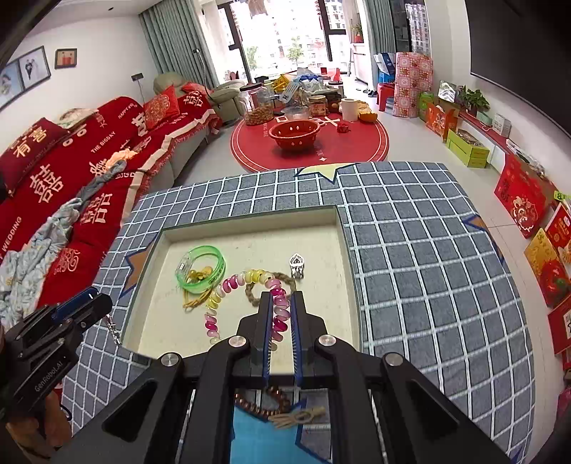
How far is the point at (127, 139) from where the picture was taken? No need to be exact. Tell me briefly. -> Roughly 139 cm.
Is the point at (390, 148) further away from the camera than the point at (273, 83)? -> Yes.
Verify: the point at (450, 326) has smaller depth from the camera than the point at (451, 127). -> Yes.
